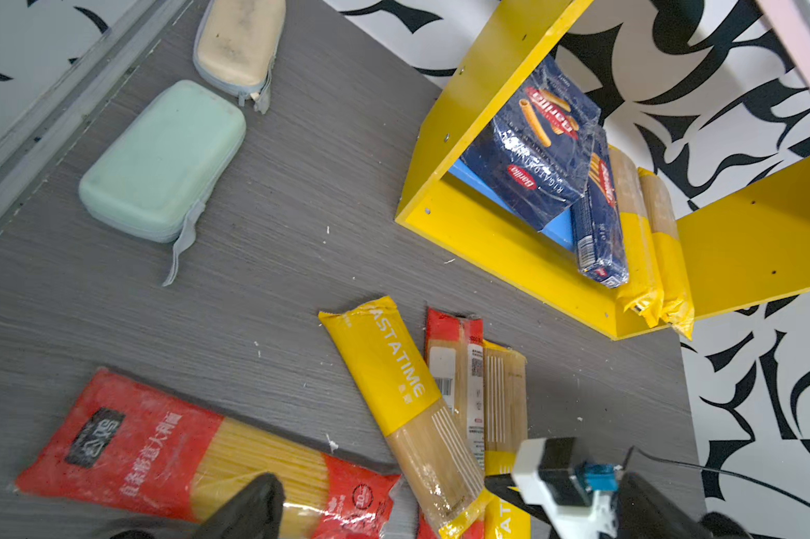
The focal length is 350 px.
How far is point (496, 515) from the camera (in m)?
0.426
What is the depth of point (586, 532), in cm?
23.3
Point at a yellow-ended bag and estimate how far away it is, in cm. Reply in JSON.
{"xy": [371, 337], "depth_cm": 41.2}
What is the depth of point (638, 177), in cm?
60.8
